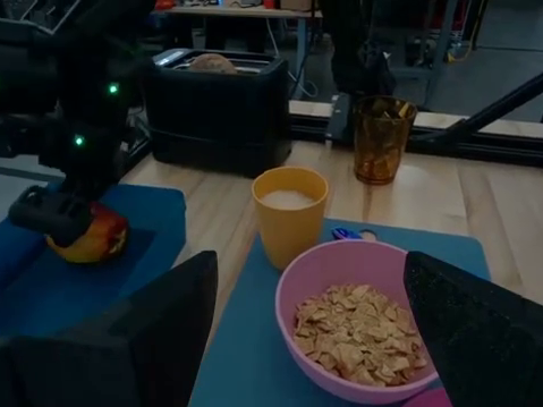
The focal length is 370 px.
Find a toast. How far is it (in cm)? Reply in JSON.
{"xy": [212, 62], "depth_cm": 53.8}
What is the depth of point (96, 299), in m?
0.40
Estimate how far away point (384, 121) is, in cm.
51.1
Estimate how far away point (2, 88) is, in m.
0.26
